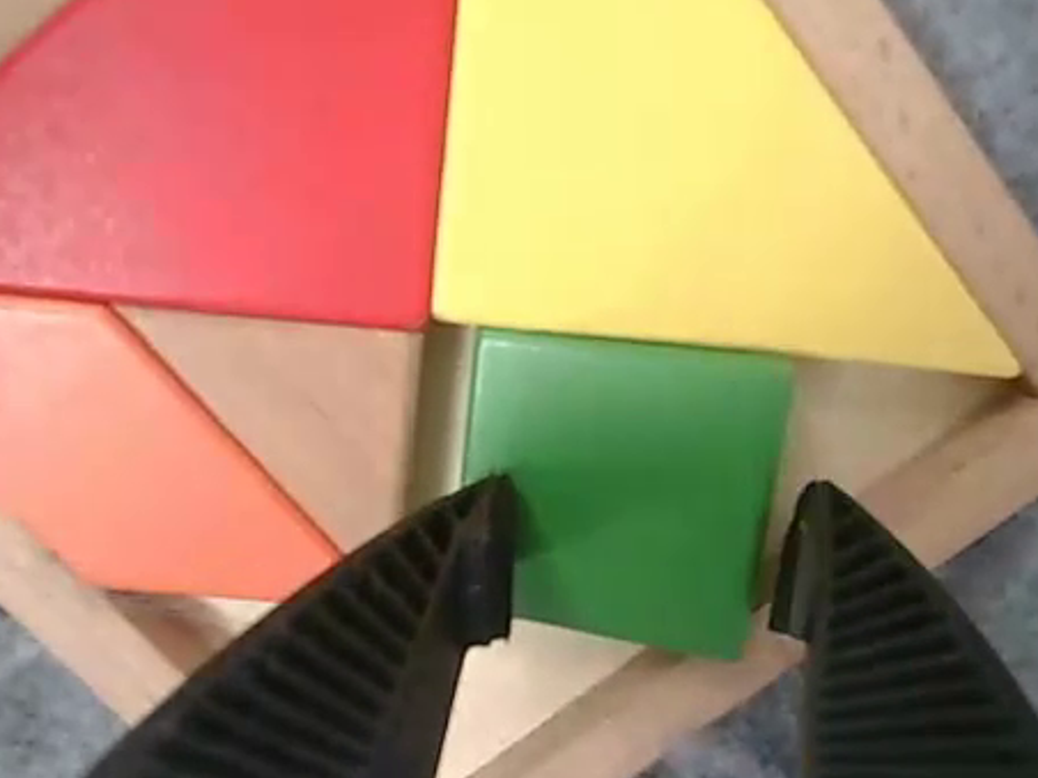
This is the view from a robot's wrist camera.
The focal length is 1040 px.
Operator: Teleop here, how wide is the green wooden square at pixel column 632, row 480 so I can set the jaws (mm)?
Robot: 35 mm
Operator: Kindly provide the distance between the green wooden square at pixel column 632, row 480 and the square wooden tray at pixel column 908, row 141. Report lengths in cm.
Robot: 4.9 cm
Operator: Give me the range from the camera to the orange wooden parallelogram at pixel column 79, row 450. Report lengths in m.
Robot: 0.122 m
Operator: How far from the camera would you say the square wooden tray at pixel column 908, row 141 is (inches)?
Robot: 4.6 in
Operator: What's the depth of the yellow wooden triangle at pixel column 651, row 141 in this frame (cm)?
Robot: 11.4 cm
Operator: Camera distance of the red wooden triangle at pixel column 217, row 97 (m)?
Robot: 0.112 m
